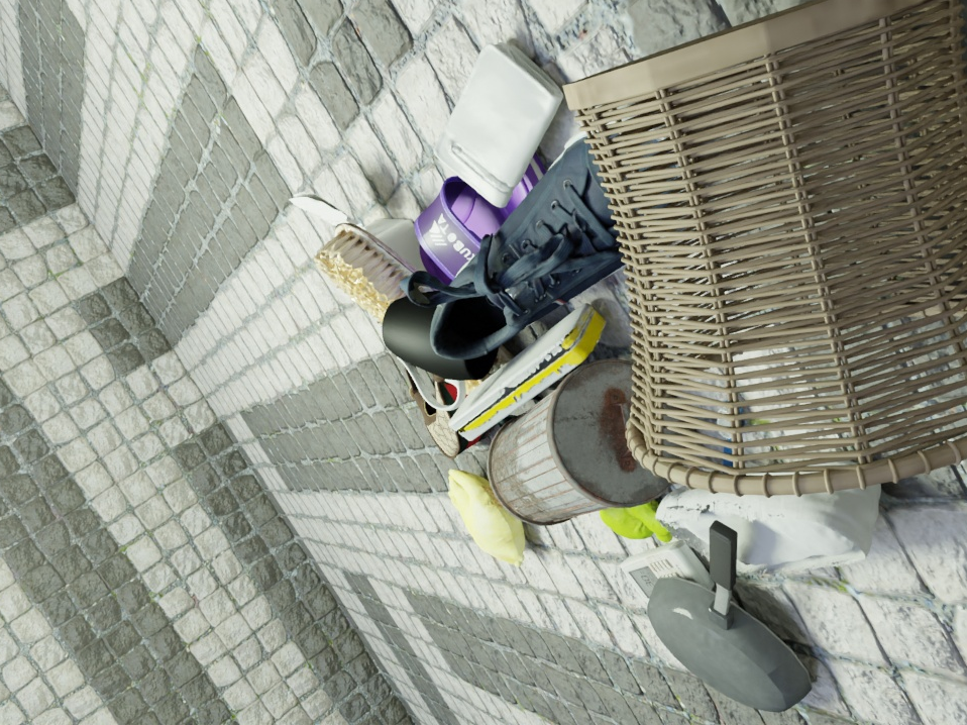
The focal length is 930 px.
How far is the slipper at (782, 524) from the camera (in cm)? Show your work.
Edges: (656, 515), (878, 511)
True size across the line of sight ≈ 18.0 cm
Apparent size = √((878 − 656)² + (515 − 511)²) = 222 px
Distance = focal length × true size ÷ apparent size = 930 × 18.0 ÷ 222 = 75.4 cm
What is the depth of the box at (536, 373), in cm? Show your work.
Edges: (456, 432), (604, 317)
True size across the line of sight ≈ 18.0 cm
Apparent size = √((604 − 456)² + (432 − 317)²) = 187 px
Distance = focal length × true size ÷ apparent size = 930 × 18.0 ÷ 187 = 89.5 cm
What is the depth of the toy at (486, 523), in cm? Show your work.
Edges: (448, 471), (522, 560)
True size across the line of sight ≈ 16.0 cm
Apparent size = √((522 − 448)² + (560 − 471)²) = 116 px
Distance = focal length × true size ÷ apparent size = 930 × 16.0 ÷ 116 = 128.3 cm
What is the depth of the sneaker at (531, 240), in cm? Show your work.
Edges: (415, 306), (604, 180)
True size across the line of sight ≈ 17.6 cm
Apparent size = √((604 − 415)² + (306 − 180)²) = 227 px
Distance = focal length × true size ÷ apparent size = 930 × 17.6 ÷ 227 = 72.1 cm
